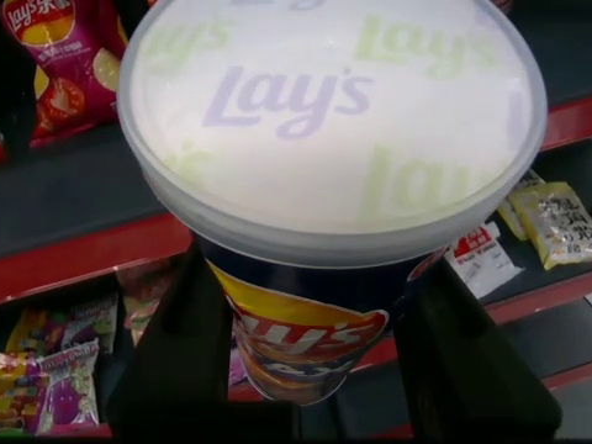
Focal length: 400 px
nearest pick (the spot at [294, 345], the spot at [142, 311]):
The spot at [294, 345]
depth reading for the spot at [19, 360]:
722mm
distance from camera to the spot at [62, 62]:
430mm
the spot at [19, 360] ↔ the spot at [294, 345] distance:
855mm
